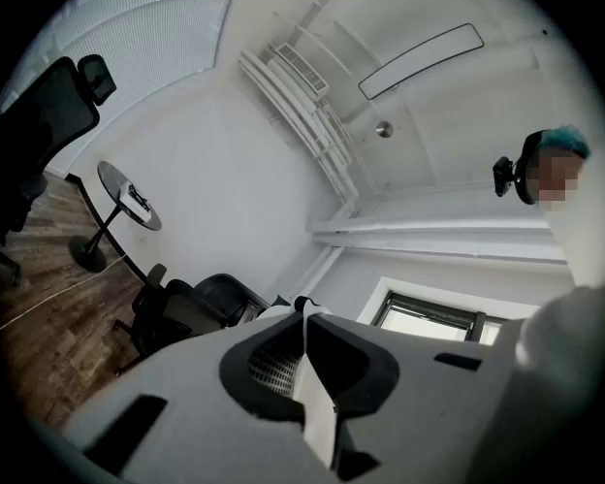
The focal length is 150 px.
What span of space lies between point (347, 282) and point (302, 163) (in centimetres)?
192.7

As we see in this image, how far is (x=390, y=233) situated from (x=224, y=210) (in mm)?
1876

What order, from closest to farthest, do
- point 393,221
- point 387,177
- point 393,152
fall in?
1. point 393,221
2. point 393,152
3. point 387,177

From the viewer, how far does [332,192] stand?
2548 mm

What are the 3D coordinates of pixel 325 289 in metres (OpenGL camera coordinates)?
(0.284, -0.596, -1.771)

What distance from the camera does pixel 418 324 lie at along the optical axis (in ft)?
3.685

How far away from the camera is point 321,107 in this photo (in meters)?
1.665

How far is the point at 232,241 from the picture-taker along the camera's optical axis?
68.13 inches

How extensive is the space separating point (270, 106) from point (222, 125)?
0.923 metres

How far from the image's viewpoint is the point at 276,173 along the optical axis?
2001 mm

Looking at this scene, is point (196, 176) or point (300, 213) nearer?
point (196, 176)

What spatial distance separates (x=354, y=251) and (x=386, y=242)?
0.665 m

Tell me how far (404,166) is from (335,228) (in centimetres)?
151.5

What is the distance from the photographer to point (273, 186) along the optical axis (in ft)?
6.508

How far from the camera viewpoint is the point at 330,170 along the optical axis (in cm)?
204.4

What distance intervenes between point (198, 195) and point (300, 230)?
146.1cm

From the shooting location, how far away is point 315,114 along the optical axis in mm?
1638

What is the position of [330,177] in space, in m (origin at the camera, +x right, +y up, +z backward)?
(0.427, 0.991, -2.133)

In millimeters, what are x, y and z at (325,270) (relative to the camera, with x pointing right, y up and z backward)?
(285, -353, -1803)

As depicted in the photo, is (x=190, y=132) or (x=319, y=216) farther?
(x=319, y=216)

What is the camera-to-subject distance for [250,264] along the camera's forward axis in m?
1.857

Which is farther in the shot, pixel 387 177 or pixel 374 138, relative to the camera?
pixel 387 177

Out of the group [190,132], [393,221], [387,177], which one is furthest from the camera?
[387,177]
